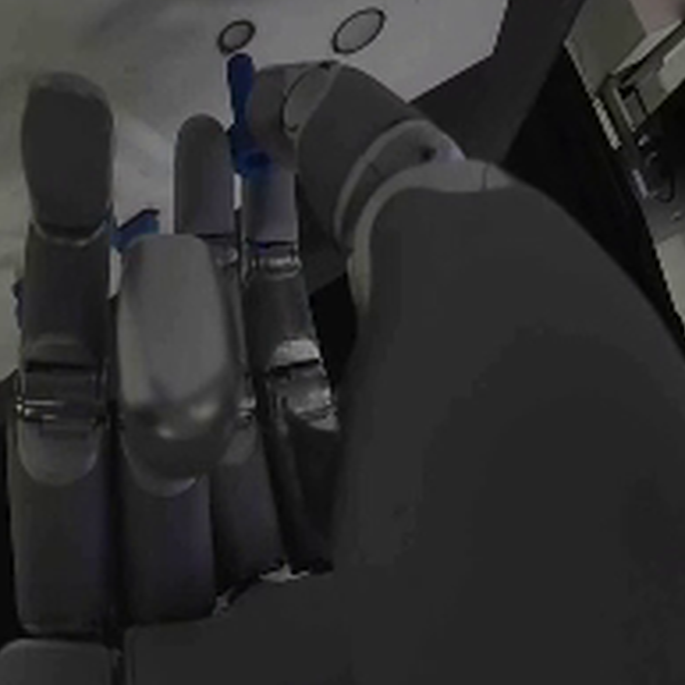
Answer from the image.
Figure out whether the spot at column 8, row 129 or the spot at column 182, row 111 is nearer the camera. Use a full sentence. Looking at the spot at column 182, row 111 and the spot at column 8, row 129, what sits nearer the lens is the spot at column 8, row 129.
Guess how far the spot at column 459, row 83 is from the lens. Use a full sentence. The spot at column 459, row 83 is at a depth of 27.2cm.
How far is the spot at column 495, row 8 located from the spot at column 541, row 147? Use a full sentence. The straight-line distance between the spot at column 495, row 8 and the spot at column 541, row 147 is 118.9cm.
